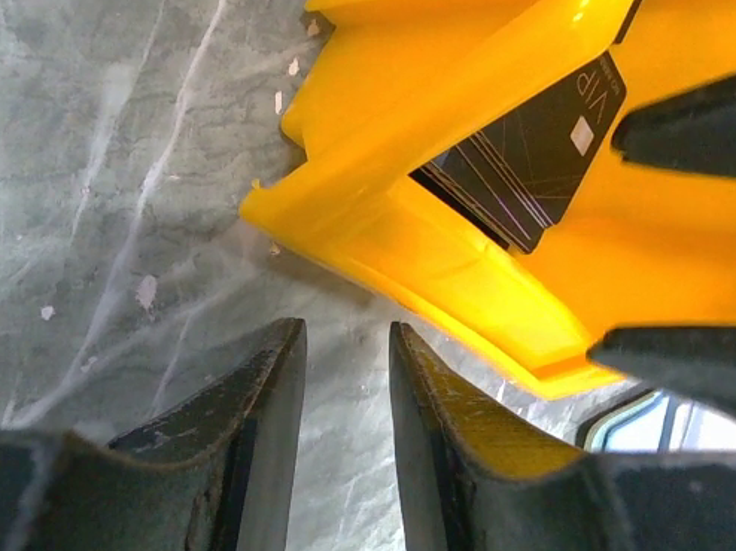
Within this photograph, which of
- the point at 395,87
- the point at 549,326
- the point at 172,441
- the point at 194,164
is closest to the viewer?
the point at 172,441

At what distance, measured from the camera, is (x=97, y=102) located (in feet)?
0.363

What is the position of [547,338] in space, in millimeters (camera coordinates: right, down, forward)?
(48, 17, 158)

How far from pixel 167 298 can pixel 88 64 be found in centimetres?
5.1

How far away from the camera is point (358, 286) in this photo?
0.163 meters

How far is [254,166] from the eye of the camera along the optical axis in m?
0.135

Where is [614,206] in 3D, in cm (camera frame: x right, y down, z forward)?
(7.7, -2.2, 18.4)

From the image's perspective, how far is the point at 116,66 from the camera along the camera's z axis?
4.37 inches

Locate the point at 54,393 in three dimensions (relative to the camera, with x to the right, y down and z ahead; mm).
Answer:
(-65, 25, 119)

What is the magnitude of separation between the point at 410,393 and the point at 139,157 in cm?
7.2

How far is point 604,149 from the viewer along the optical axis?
7.53 inches

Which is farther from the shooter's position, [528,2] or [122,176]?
[122,176]

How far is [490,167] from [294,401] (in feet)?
0.269

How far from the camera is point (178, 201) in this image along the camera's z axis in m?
0.125

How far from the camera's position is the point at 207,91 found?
123mm

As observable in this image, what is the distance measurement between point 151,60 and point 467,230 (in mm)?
72

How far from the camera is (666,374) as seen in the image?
103mm

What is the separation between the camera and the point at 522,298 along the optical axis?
0.460 ft

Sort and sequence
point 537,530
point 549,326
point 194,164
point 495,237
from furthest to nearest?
point 495,237
point 549,326
point 194,164
point 537,530

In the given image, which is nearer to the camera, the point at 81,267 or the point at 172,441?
the point at 172,441

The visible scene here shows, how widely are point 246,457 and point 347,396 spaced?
9.6 centimetres

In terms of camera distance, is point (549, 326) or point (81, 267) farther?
point (549, 326)

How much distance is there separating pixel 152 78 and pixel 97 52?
0.037 ft
